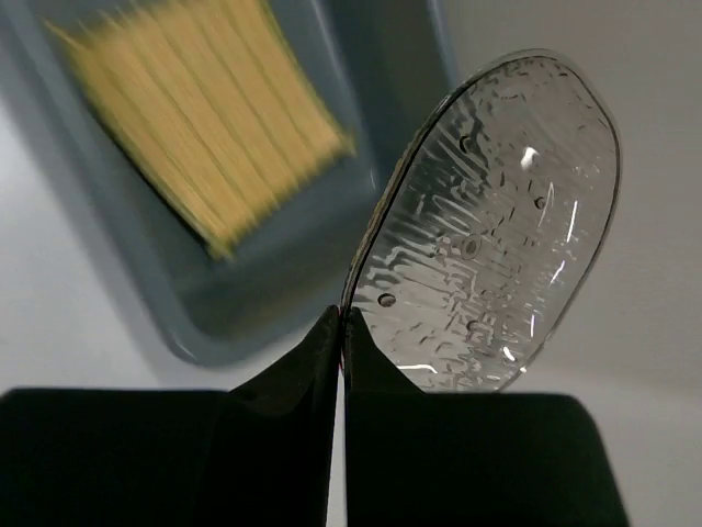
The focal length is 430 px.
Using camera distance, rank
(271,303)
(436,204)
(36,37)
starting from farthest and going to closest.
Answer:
(271,303) → (36,37) → (436,204)

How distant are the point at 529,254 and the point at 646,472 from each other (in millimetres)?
440

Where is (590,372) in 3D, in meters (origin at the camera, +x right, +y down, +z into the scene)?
(0.337, 0.165, 0.627)

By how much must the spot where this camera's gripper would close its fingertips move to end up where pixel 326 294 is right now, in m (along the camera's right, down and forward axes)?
(-0.021, 0.007, 0.183)

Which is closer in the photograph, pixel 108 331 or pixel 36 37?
pixel 36 37

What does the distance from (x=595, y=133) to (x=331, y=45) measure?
0.40 meters

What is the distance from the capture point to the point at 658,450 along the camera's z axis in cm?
49.0

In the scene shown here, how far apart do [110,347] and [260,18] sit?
347mm

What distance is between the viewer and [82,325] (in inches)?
14.00

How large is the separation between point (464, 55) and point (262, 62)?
0.806 feet

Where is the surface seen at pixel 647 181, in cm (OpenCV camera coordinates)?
(30.6, -8.4, 45.5)

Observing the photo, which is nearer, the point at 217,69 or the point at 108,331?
the point at 108,331

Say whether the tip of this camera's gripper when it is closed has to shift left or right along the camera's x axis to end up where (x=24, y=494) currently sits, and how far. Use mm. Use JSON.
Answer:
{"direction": "left", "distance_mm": 17}

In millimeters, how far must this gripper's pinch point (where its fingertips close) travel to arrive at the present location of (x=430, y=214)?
49

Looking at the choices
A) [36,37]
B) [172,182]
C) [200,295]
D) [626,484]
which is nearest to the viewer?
[36,37]

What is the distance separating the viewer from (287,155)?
456 millimetres

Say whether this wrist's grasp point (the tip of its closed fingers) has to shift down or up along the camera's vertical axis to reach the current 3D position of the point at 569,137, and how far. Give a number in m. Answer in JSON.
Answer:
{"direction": "up", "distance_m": 0.071}

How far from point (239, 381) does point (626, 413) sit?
48.3 centimetres

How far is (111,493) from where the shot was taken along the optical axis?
0.096 ft

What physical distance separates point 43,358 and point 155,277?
0.17 metres

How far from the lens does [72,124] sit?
0.766ft

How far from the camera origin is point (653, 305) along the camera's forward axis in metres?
0.53

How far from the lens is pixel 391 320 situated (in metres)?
0.16

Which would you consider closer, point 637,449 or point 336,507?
point 336,507

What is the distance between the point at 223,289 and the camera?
362 mm

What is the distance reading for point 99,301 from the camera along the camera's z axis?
1.190 feet

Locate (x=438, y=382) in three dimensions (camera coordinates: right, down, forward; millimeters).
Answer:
(34, 53, 187)
